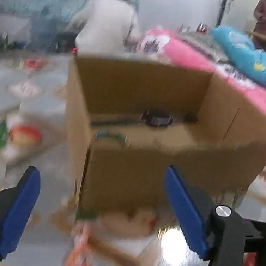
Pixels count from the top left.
the dark watch at (x=156, y=118) depth value: 16 inches
shallower of the spot at (x=219, y=219) and the spot at (x=45, y=10): the spot at (x=219, y=219)
depth reading for the spot at (x=209, y=88): 18 inches
more distant: the spot at (x=258, y=29) or the spot at (x=29, y=222): the spot at (x=258, y=29)
